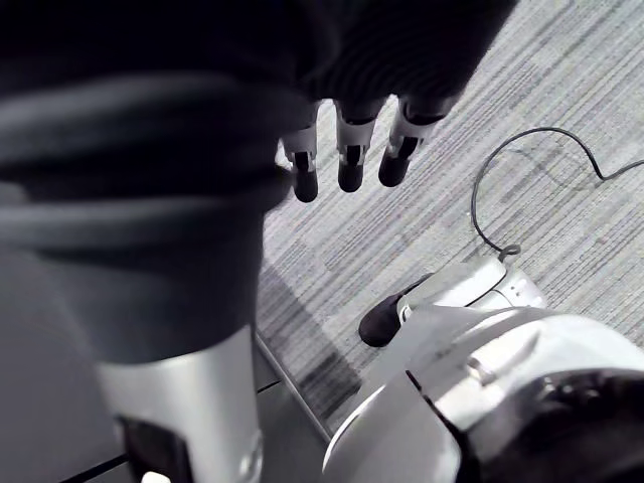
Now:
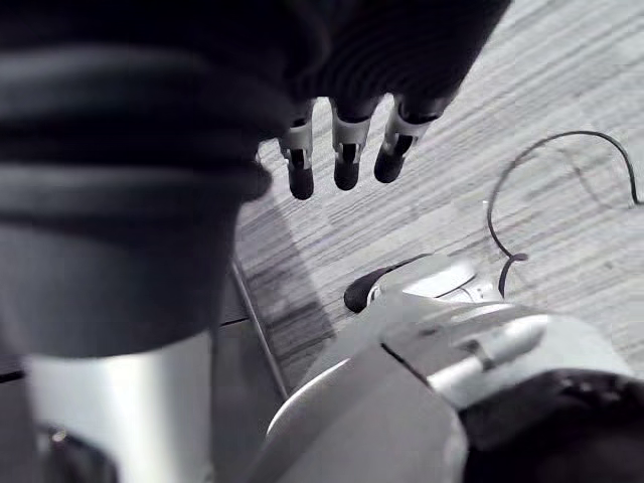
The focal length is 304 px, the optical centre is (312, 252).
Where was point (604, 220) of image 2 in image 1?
[580, 202]
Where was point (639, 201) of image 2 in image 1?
[604, 177]
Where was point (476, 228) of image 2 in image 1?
[469, 239]
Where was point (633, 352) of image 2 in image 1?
out of view
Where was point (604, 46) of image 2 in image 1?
[521, 63]
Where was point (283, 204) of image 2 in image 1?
[276, 264]
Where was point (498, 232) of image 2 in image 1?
[490, 238]
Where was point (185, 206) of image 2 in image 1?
on the gripper
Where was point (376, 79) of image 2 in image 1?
on the gripper
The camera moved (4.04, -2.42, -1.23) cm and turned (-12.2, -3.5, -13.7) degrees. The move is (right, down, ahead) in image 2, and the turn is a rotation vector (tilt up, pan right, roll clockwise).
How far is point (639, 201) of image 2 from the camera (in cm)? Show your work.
Match in image 1: (604, 177)
Lens distortion: too large to triangulate
Depth by eye ~ 47.6 cm
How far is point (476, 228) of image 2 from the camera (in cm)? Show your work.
Match in image 1: (469, 239)
Lens distortion: small
Corrected for the turn = (469, 239) rotated by (12.2, 3.5, 13.7) degrees = (503, 214)
Disparity in x = 503 - 476 = 27 px
Pixels from centre = 503 - 312 = 191 px
Depth = (focal length * move right - pixels from centre * move ahead) / disparity = (304 * 4.04 - 191 * (-1.23)) / 27 = (1228.16 - (-234.93)) / 27 = 1463.09 / 27 = 54.2 cm
